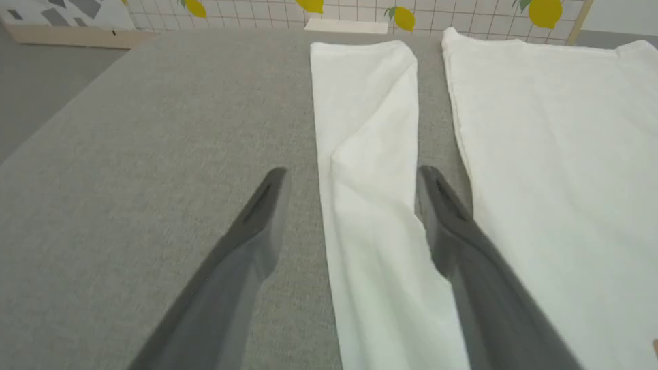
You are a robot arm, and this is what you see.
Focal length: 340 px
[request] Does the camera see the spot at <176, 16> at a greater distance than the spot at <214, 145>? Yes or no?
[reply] yes
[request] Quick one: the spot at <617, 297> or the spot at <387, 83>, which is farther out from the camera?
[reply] spot at <387, 83>
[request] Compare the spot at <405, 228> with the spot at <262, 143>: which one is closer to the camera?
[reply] spot at <405, 228>
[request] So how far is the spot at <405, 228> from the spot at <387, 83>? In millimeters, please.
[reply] 167
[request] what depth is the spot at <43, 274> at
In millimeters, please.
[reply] 227
